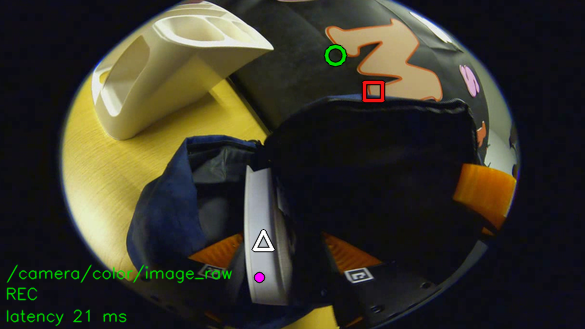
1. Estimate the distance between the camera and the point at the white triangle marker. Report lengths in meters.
0.096 m
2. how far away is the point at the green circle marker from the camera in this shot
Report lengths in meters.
0.272 m
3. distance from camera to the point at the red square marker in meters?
0.319 m
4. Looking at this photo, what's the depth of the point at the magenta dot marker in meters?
0.073 m
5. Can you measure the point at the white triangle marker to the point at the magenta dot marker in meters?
0.033 m
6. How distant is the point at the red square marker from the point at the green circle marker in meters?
0.143 m
